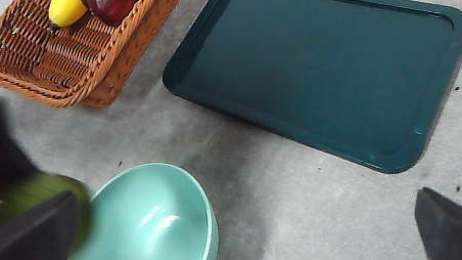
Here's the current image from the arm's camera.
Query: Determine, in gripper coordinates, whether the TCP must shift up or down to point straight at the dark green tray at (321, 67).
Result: down
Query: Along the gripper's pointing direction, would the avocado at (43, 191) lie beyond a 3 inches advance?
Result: yep
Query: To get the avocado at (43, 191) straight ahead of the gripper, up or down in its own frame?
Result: down
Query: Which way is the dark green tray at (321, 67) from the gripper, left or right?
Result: right
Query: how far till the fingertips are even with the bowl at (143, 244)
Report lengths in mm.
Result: about 211 millimetres
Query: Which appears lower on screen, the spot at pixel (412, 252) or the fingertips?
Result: the spot at pixel (412, 252)
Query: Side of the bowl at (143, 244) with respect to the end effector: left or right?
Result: left
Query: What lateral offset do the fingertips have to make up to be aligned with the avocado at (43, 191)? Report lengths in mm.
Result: left: 115 millimetres
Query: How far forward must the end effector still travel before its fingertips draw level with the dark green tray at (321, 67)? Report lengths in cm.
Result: about 30.1 centimetres
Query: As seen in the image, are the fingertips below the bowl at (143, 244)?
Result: nope
